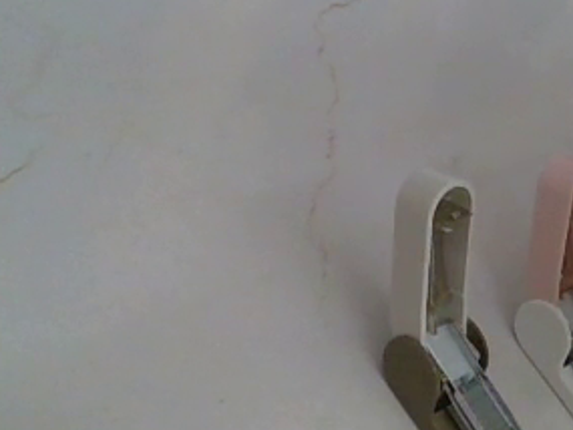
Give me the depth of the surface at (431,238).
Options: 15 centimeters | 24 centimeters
24 centimeters
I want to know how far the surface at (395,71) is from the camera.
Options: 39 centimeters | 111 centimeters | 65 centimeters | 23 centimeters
39 centimeters
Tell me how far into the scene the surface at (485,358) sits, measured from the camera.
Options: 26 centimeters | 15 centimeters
26 centimeters
